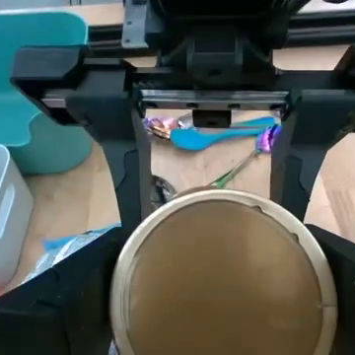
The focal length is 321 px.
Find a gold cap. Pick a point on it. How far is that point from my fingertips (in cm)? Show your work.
Where the fingertips would meet: at (210, 236), depth: about 11.0 cm
Gold cap: at (220, 266), depth: about 8.3 cm
Forward = object depth - fingertip depth = 8.3 - 11.0 = -2.7 cm
Right of the fingertips: about 0.0 cm
Down from the fingertips: about 0.3 cm
Straight-line distance = sqrt(forward^2 + right^2 + down^2) = sqrt((-2.7)^2 + 0.0^2 + 0.3^2) = 2.7 cm
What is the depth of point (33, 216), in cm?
37.2
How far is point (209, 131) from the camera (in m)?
0.427
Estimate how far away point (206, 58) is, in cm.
13.1
